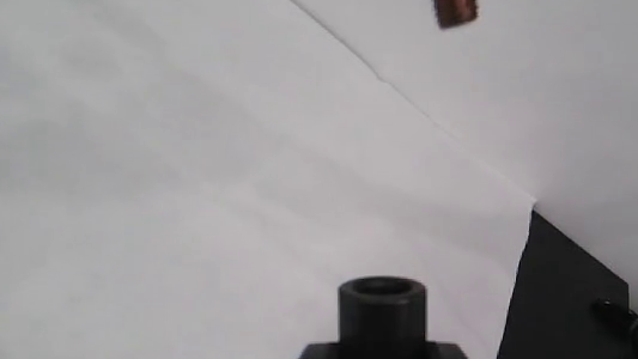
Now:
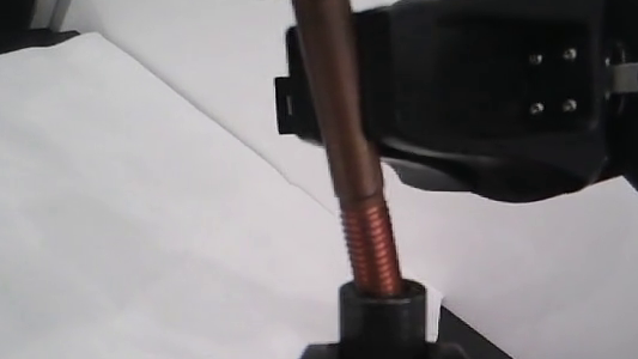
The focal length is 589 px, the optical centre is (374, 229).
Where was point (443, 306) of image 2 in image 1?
[535, 211]
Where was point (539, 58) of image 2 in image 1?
moved
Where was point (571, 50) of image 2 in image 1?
moved
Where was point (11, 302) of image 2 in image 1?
[116, 179]
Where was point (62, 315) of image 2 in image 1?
[163, 194]
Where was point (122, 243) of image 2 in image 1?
[216, 130]
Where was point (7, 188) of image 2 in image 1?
[107, 72]
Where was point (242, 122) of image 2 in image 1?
[329, 12]
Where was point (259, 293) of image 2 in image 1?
[346, 185]
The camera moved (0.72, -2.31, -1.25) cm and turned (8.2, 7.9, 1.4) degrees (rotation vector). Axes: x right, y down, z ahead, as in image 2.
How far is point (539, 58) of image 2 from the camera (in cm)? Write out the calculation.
Same point in image 1: it moved, so can't triangulate
Estimated depth ≈ 13.9 cm
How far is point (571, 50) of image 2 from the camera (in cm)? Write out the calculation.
Same point in image 1: it moved, so can't triangulate
Estimated depth ≈ 13.9 cm
